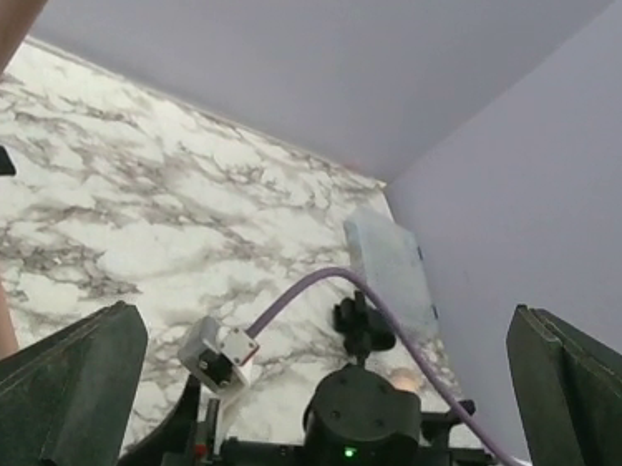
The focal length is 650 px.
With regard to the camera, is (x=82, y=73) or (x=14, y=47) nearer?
(x=14, y=47)

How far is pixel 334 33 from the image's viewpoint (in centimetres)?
93.2

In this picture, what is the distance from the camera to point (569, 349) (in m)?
0.11

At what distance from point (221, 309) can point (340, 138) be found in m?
0.47

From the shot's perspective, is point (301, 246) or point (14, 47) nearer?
point (14, 47)

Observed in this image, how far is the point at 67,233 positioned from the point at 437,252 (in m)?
0.67

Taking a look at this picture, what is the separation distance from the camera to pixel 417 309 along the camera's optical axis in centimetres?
100.2

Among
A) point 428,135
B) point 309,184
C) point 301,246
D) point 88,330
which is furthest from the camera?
point 428,135

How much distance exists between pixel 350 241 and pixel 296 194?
0.11 metres

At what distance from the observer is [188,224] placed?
0.81 meters

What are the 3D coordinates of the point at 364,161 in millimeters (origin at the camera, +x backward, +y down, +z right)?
(-1198, -131, 99)

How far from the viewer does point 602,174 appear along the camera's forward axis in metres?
0.97

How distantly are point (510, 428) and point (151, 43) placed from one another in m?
0.76

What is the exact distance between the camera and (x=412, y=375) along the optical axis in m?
0.89

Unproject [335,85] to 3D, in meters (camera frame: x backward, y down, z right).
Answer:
(-1.019, -0.230, 0.040)

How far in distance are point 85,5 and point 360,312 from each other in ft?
1.70

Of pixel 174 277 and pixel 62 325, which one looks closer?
pixel 62 325

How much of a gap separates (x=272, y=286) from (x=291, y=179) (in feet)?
0.77

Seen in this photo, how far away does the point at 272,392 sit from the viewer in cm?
74.9

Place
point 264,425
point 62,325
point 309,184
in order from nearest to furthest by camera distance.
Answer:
1. point 62,325
2. point 264,425
3. point 309,184

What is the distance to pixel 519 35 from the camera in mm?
1024

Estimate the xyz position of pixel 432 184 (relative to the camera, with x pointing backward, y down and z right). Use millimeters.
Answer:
(-1199, -89, 226)

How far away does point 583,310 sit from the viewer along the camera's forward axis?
0.94 meters
